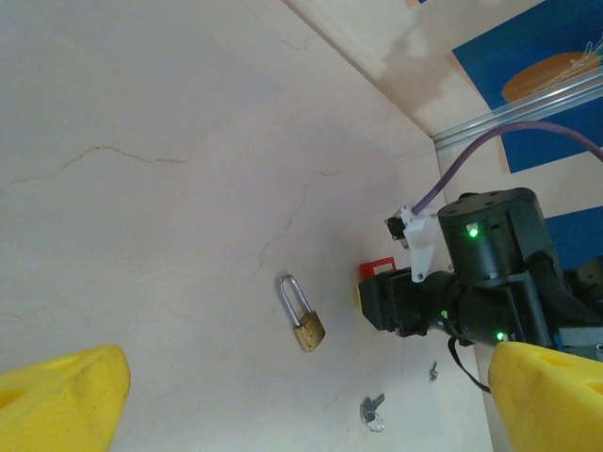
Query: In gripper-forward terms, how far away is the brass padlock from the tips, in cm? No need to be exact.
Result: About 19 cm along the axis.
